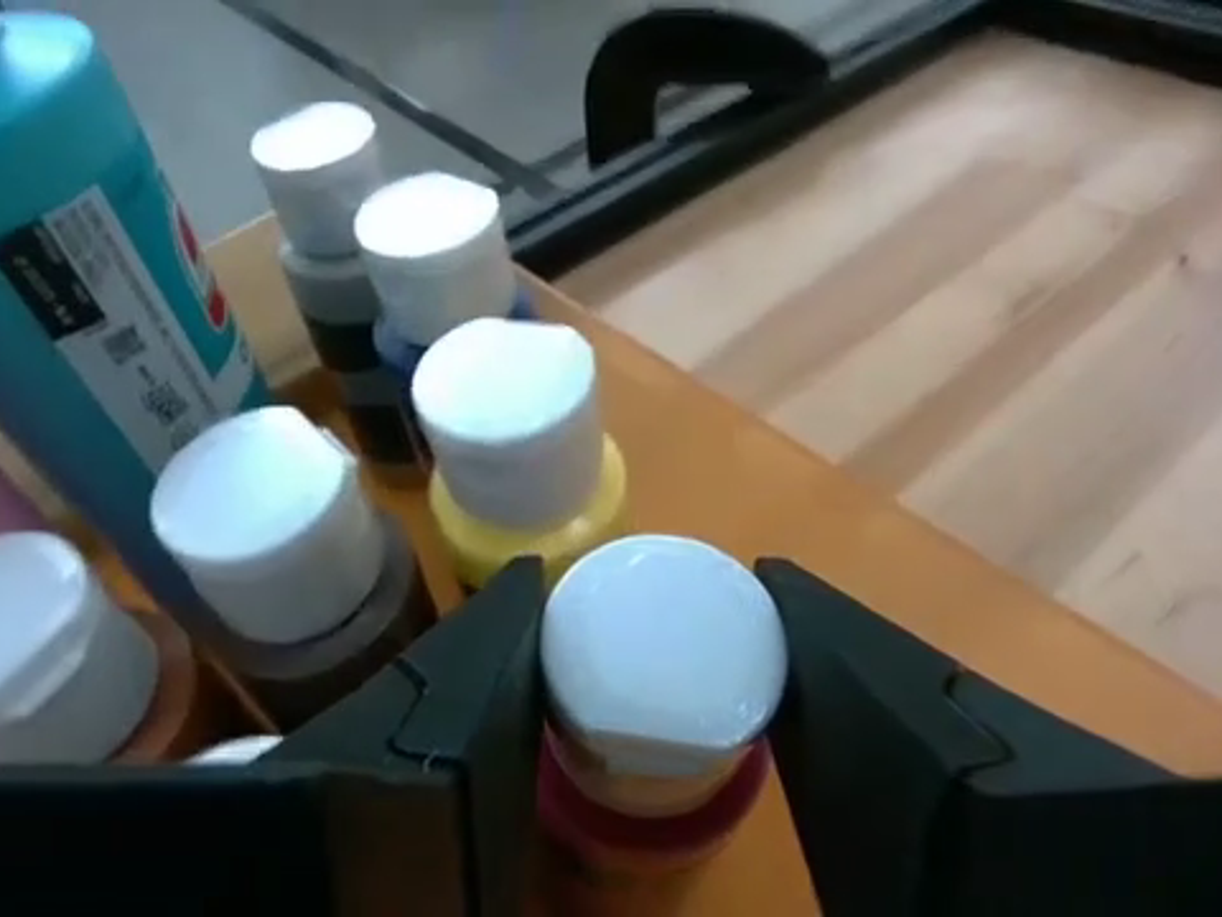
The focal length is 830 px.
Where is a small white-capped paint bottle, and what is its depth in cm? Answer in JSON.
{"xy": [660, 668], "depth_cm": 8.5}
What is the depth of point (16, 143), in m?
0.11
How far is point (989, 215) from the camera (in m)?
0.30
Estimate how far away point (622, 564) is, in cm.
9.1
